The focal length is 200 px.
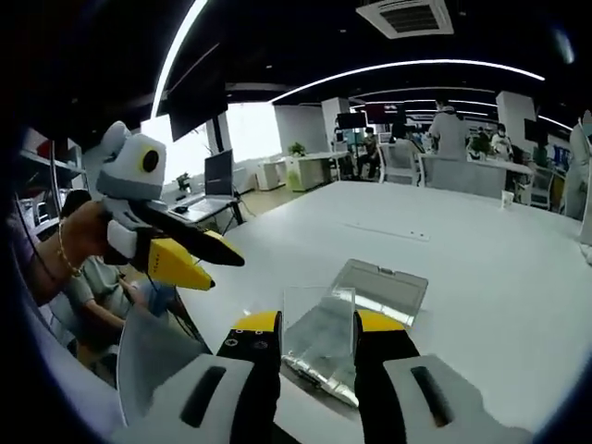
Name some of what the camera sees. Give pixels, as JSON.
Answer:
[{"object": "bright window", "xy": [250, 129]}, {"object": "large white counter", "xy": [519, 277]}]

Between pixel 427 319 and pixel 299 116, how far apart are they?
6741 mm

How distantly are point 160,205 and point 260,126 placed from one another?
5702 mm

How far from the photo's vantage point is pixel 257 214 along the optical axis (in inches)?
132.26

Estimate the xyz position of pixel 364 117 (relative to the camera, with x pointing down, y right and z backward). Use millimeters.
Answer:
(-2178, 1097, -3421)

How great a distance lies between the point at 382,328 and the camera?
0.266ft

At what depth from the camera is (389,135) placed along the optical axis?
2.630m

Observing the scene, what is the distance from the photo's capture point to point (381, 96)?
527.2cm

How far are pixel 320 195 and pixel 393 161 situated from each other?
149.8 centimetres

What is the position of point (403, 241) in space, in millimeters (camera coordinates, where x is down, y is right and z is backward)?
(49, 279, -539)

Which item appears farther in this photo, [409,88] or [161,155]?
[409,88]

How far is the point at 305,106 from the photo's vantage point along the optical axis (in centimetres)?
588.4

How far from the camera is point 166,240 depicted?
0.323 ft

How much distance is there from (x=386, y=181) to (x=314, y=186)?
2.484 metres

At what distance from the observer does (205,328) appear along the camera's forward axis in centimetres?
33.5

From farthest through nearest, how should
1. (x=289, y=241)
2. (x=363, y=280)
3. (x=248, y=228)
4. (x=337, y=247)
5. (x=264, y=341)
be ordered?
(x=248, y=228) → (x=289, y=241) → (x=337, y=247) → (x=363, y=280) → (x=264, y=341)

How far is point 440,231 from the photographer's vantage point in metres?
0.544

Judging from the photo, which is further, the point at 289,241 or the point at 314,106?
the point at 314,106
